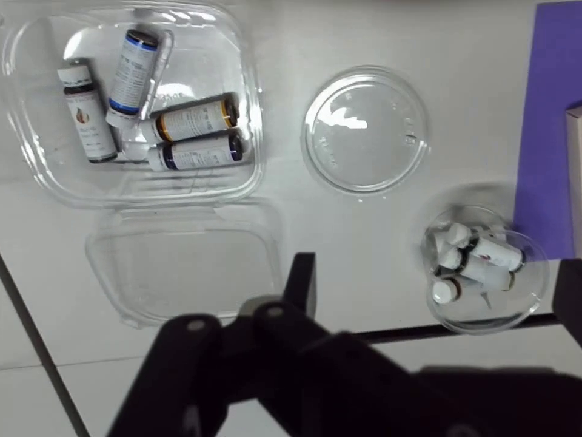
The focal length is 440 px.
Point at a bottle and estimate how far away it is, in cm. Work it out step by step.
Location: (83, 102)
Edge pixels: (73, 118), (102, 108)
Size in the image = √((102 − 73)² + (118 − 108)²) = 31 px
Actual size ≈ 2.4 cm
Distance from the camera = focal length × actual size ÷ size in the image = 440 × 2.4 ÷ 31 = 34.1 cm
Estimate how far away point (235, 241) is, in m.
0.451
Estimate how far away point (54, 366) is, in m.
0.503
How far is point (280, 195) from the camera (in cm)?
43.7
